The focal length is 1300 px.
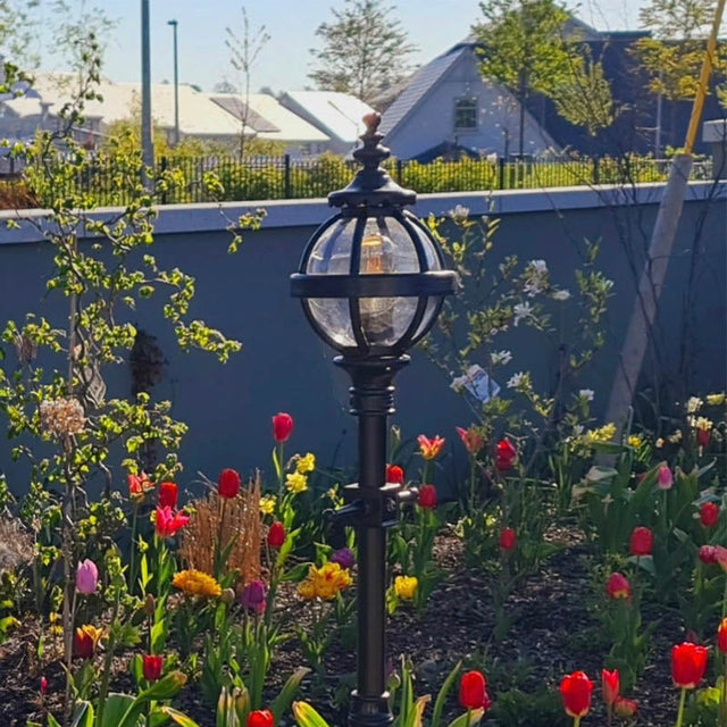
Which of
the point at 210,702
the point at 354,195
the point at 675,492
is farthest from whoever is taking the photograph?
the point at 675,492

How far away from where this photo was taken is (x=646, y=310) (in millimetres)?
6723

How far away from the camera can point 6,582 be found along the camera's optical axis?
4.07m

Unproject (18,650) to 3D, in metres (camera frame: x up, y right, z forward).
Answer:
(-0.87, -1.04, 3.92)

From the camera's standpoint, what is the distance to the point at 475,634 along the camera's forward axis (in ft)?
14.1

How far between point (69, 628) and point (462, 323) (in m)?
3.42

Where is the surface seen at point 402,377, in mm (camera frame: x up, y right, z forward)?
(-70, 194, 6426)

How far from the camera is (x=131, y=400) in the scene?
5426 millimetres

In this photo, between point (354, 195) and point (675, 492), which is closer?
point (354, 195)

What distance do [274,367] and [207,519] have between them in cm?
183

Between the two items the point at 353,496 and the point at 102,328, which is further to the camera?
the point at 102,328

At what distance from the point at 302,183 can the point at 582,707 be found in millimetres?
14846

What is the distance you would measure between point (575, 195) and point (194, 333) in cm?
381

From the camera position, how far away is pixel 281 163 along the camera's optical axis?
19328mm

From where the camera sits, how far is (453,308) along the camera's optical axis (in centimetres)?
641

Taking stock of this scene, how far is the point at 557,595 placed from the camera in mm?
4625

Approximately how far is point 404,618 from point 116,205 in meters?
2.28

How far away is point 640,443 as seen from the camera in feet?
18.8

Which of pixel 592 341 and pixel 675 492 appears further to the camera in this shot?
pixel 592 341

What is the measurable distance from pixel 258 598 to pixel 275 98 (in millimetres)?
44474

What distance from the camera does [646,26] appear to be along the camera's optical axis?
361 inches

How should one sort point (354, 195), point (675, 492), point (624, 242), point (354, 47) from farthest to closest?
point (354, 47)
point (624, 242)
point (675, 492)
point (354, 195)

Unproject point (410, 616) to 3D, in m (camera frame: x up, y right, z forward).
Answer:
(-0.86, 0.16, 4.42)
